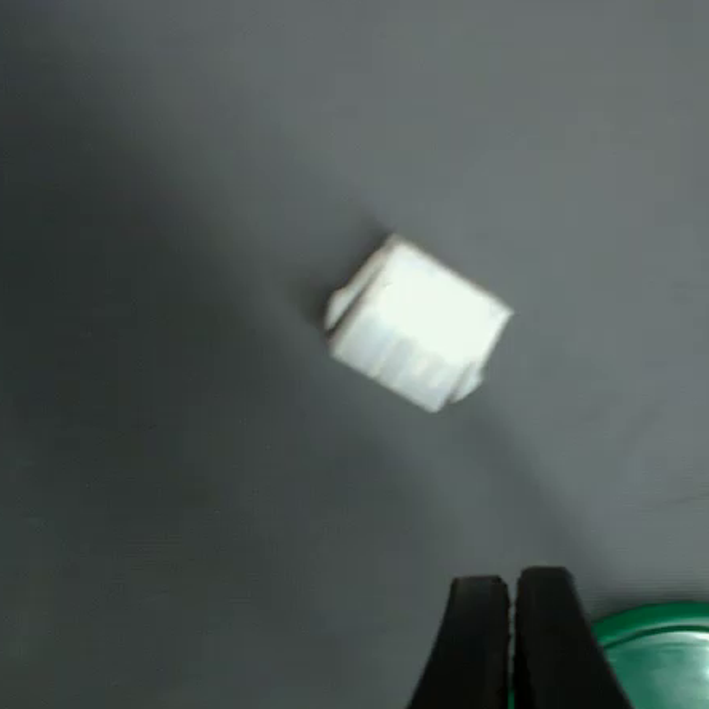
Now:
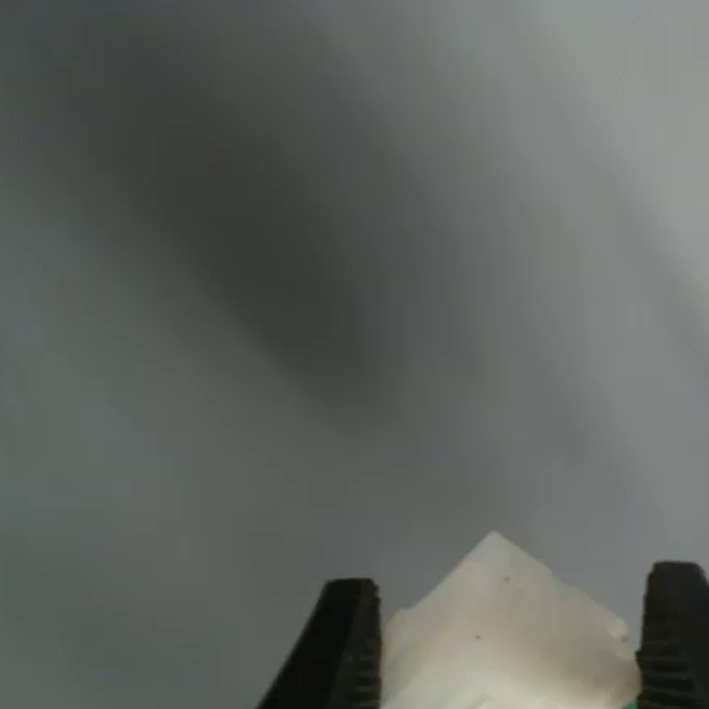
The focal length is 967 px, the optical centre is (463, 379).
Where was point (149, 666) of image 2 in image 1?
[233, 582]
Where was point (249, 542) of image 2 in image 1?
[338, 434]
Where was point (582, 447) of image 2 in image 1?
[653, 309]
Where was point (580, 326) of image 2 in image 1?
[651, 186]
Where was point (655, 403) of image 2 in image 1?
out of view
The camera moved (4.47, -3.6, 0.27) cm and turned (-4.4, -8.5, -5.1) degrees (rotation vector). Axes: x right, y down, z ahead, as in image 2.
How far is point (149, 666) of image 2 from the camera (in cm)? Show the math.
In image 1: (233, 582)
Lens distortion: small
Corrected for the turn = (233, 582) rotated by (4.4, 8.5, 5.1) degrees = (369, 487)
Parallax in x = 369 - 149 = 220 px
Pixels from centre = 369 - 463 = -94 px
Depth = (focal length * move right - pixels from centre * move ahead) / parallax = (967 * 4.47 - (-94) * 0.27) / 220 = (4322.49 - (-25.38)) / 220 = 4347.87 / 220 = 19.8 cm
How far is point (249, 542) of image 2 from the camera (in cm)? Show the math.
In image 1: (338, 434)
Lens distortion: small
Corrected for the turn = (338, 434) rotated by (4.4, 8.5, 5.1) degrees = (481, 355)
Parallax in x = 481 - 249 = 232 px
Pixels from centre = 481 - 463 = 18 px
Depth = (focal length * move right - pixels from centre * move ahead) / parallax = (967 * 4.47 - 18 * 0.27) / 232 = (4322.49 - 4.86) / 232 = 4317.63 / 232 = 18.6 cm
